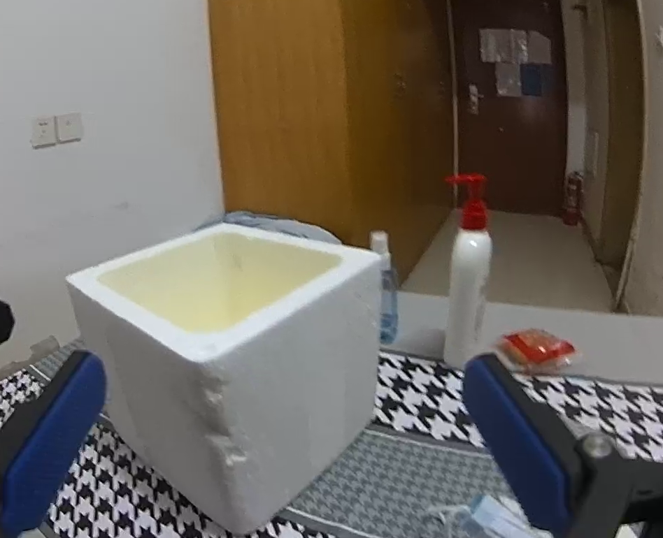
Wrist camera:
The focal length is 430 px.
Estimate the camera's range to point column 59, row 469. Tell me briefly. Roughly 0.07 m from the viewpoint.
Say whether point column 64, row 502 sits closer to the lens than point column 523, row 232 does. Yes.
How far from the camera would you say point column 319, row 165 is? Tell me briefly. Roughly 1.55 m.
how far is point column 343, row 154 from point column 523, row 232 in real life
Tell me briefly. Looks like 2.27 m.
How much distance separates the camera from point column 343, row 154? Tell me briefly. 1.50 m or so.
Could you tell me how far apart point column 319, row 165 and point column 64, row 502 really are? Tell me briefly. 1.43 m or so.
